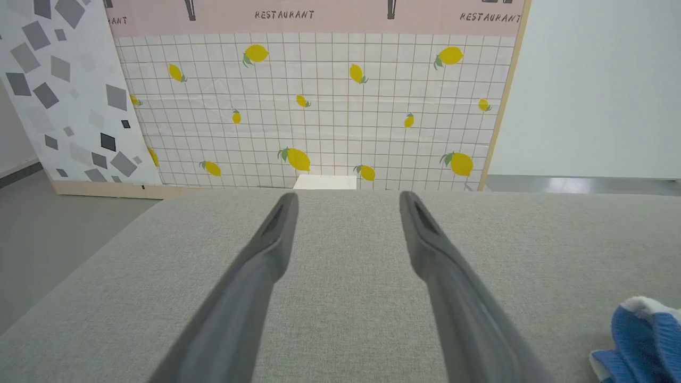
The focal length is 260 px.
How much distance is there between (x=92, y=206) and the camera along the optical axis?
3.528 feet

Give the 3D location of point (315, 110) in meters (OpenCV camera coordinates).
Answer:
(-0.073, -0.236, 0.871)

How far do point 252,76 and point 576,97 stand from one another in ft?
3.90

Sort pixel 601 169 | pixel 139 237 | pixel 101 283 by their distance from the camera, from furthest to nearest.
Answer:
pixel 601 169, pixel 139 237, pixel 101 283

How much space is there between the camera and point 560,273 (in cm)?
27.2

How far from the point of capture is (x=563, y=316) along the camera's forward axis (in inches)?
8.94

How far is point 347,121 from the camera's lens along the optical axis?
880mm

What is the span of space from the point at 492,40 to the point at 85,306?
3.340 ft

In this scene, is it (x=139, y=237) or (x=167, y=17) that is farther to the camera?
(x=167, y=17)

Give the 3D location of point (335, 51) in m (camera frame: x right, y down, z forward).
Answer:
(-0.007, -0.391, 0.783)

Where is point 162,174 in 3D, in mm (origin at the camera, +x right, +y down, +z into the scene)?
(-698, -29, 1030)

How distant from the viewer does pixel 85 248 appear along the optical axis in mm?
858

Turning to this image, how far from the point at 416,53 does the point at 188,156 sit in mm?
878

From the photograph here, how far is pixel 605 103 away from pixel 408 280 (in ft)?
4.12

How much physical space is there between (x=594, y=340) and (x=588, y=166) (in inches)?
49.12

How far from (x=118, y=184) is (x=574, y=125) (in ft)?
6.17

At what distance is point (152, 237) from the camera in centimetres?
35.7

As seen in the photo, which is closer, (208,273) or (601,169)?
(208,273)

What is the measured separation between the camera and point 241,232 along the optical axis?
1.156 ft

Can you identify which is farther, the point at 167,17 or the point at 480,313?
the point at 167,17

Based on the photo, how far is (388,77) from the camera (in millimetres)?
809

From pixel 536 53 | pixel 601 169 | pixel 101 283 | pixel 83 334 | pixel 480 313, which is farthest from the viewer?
pixel 601 169

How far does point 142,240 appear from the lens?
35.2 centimetres
